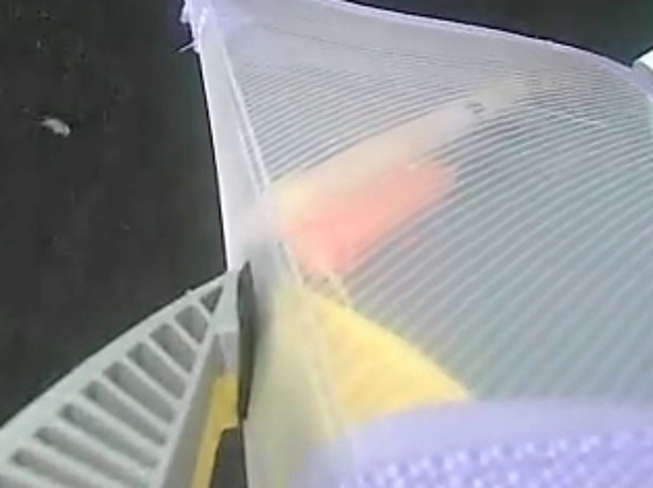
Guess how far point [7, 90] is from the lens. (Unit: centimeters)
27.3 cm

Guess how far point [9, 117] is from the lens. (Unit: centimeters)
27.4 cm

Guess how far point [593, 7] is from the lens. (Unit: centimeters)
28.3 cm

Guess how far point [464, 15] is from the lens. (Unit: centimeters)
28.0 cm

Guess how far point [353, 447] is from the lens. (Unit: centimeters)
9.0 cm

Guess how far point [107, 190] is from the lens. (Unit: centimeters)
27.9 cm

